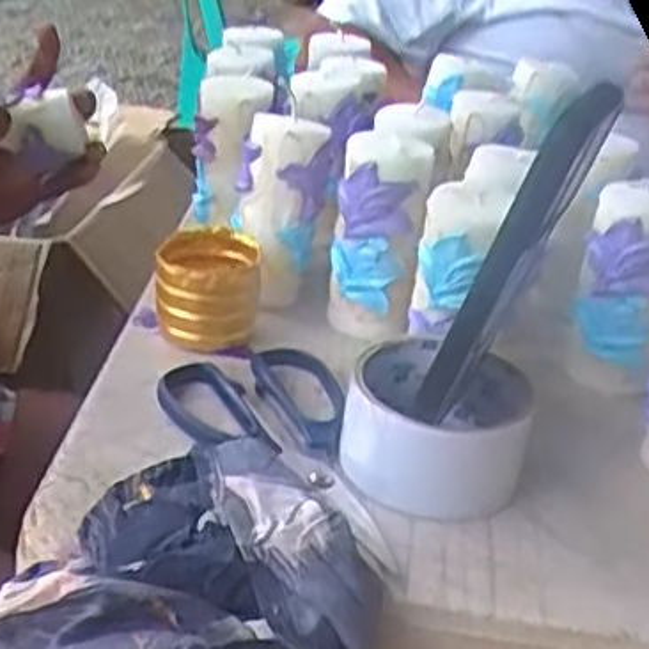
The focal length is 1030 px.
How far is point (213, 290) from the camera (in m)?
0.550
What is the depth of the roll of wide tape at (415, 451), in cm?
48.0
